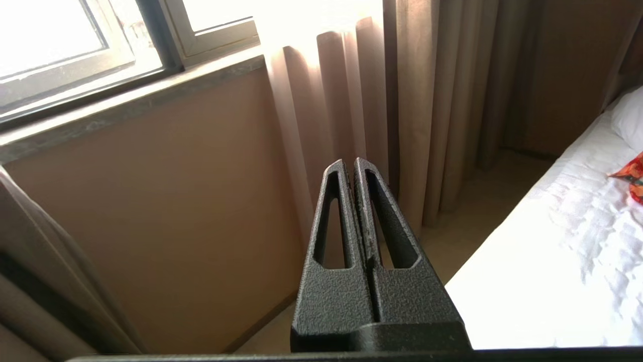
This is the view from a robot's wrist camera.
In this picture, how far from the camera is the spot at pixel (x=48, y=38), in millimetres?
662 mm.
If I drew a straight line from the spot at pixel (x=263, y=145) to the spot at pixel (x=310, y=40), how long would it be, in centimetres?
34.4 cm.
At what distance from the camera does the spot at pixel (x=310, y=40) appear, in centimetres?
73.5 cm.
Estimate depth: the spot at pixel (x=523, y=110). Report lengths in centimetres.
196.2 cm.
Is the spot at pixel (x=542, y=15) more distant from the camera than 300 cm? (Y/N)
N.
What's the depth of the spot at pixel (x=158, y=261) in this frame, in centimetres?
88.7 cm.
